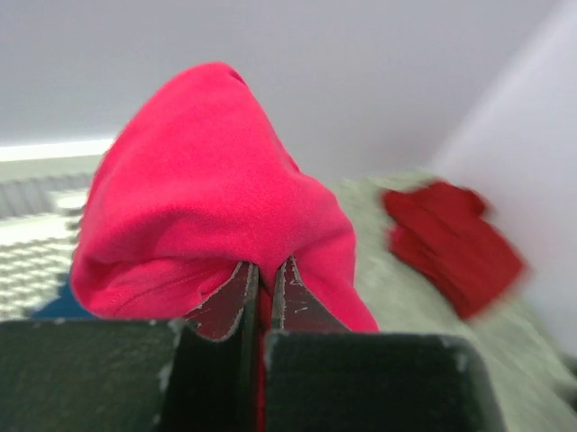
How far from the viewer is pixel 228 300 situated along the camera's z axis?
92 mm

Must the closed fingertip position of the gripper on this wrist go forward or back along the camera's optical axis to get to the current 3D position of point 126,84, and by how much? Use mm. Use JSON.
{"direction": "forward", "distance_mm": 275}

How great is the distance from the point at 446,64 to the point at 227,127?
0.609m

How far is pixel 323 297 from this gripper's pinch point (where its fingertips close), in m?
0.026

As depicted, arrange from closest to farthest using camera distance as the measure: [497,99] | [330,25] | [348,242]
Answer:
[348,242]
[330,25]
[497,99]

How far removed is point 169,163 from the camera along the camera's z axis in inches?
5.24

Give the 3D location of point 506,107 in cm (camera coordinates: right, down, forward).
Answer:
(45.4, -23.0, 72.4)

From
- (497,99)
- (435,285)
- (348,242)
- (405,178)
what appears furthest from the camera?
(405,178)

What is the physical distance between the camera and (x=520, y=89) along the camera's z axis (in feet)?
2.278

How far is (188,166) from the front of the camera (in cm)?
13.2

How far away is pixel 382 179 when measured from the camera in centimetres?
82.4

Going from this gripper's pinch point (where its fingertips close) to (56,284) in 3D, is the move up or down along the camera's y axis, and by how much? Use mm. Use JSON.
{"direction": "down", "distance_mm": 74}

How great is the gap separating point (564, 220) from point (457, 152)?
0.883 feet

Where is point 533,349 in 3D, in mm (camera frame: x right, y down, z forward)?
(464, 248, 658)

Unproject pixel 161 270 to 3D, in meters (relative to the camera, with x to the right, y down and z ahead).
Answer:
(-0.050, 0.021, 0.140)

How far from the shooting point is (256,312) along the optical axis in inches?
3.32

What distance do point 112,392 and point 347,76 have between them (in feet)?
1.901

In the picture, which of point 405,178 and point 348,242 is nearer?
point 348,242

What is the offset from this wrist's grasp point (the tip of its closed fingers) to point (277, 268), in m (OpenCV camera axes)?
(0.002, 0.000, -0.026)

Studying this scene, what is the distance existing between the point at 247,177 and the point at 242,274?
0.119 feet

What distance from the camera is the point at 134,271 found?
143mm

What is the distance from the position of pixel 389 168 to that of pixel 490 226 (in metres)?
0.250

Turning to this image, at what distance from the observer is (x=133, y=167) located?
0.443 feet

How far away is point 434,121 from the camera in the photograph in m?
0.740

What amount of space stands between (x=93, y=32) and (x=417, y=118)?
57.8cm

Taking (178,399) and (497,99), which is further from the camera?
(497,99)

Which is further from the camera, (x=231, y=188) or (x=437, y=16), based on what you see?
(x=437, y=16)
